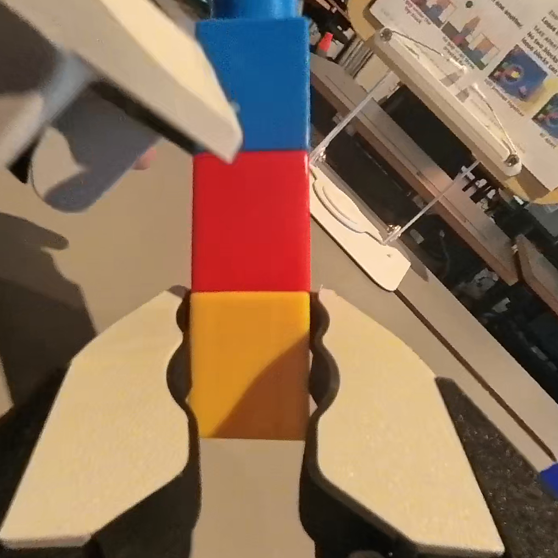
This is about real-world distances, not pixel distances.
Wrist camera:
[request] Judging from the image, how far is the spot at pixel [522, 17] from the spot at pixel [306, 332]? Tell me briefly.
[reply] Estimated: 52.5 cm.
[request] Need the closer of the spot at pixel [293, 511] and the spot at pixel [452, 503] to the camera. Tell me briefly.
[reply] The spot at pixel [452, 503] sits closer.
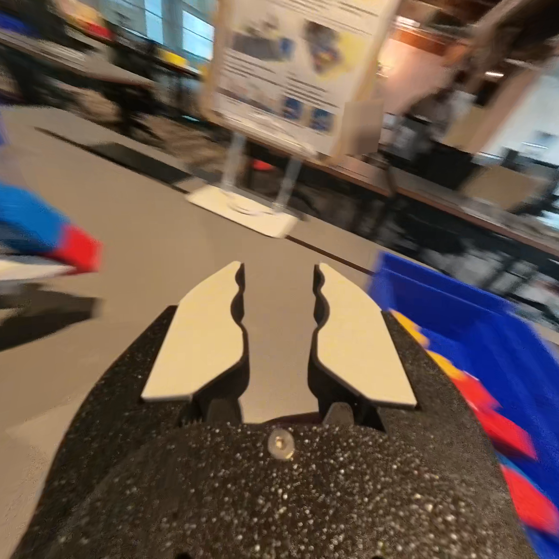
[request] Judging from the image, how far is the spot at pixel [522, 373] from the spot at pixel [430, 128]? Tell me briefly.
[reply] Estimated: 228.7 cm.
[request] Need the closer of the spot at pixel [506, 94] and the spot at pixel [544, 168] to the camera. Tell me briefly.
[reply] The spot at pixel [544, 168] sits closer.
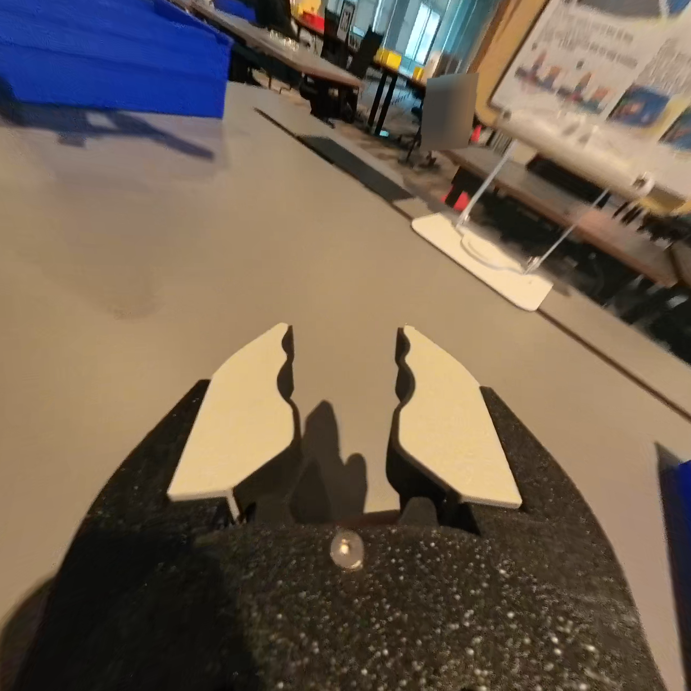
[request] Judging from the image, how far is the spot at pixel [530, 369] from the spot at pixel [55, 617]? Tell me briefly.
[reply] Estimated: 36.3 cm.
[request] Need the closer of the spot at pixel [690, 637] and the spot at pixel [9, 81] to the camera. Tell me briefly.
[reply] The spot at pixel [690, 637] sits closer.
